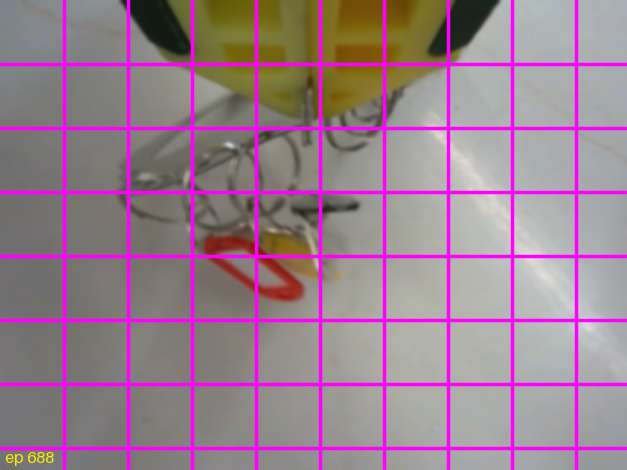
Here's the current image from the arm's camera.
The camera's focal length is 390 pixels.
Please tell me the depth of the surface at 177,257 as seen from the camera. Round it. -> 20 cm.
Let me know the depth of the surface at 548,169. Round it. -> 19 cm.
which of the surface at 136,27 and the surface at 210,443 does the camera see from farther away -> The surface at 136,27.
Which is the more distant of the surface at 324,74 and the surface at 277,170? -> The surface at 277,170.
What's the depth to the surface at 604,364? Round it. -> 17 cm.
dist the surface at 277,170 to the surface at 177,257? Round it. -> 7 cm.
